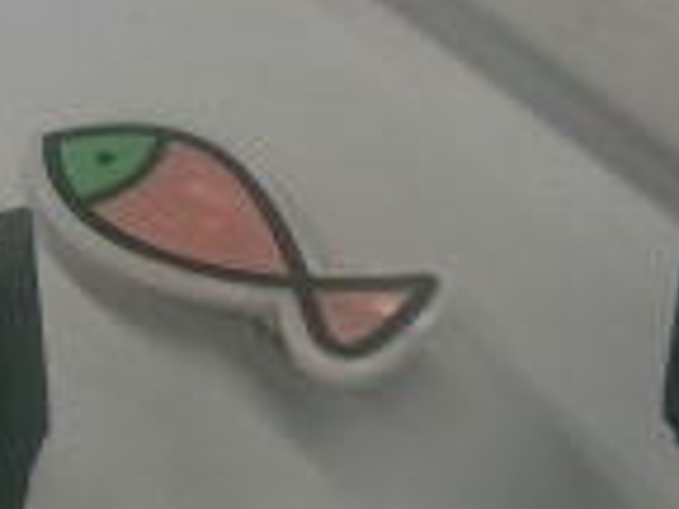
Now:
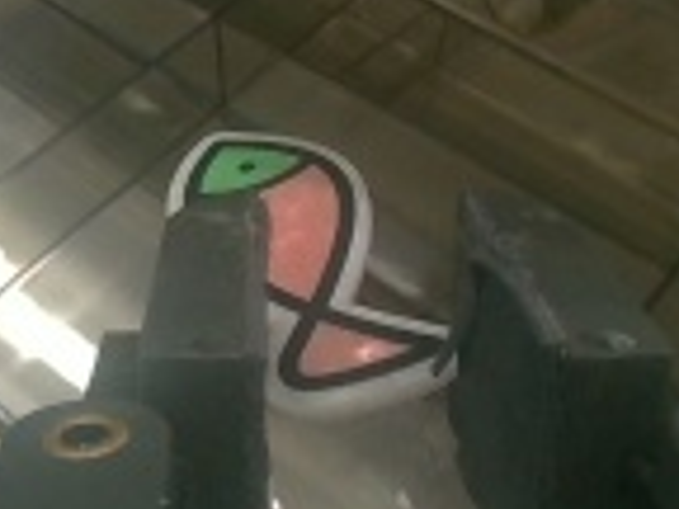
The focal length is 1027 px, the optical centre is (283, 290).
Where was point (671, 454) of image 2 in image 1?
on the gripper
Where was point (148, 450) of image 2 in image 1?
on the gripper
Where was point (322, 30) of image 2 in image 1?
out of view
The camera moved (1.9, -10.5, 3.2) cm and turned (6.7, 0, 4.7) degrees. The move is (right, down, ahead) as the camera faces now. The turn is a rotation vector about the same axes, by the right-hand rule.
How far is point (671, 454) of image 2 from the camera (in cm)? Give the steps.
Match in image 1: it moves with the camera, so can't triangulate
Depth ≈ 7.3 cm
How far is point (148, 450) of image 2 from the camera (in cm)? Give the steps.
Match in image 1: it moves with the camera, so can't triangulate
Depth ≈ 7.2 cm
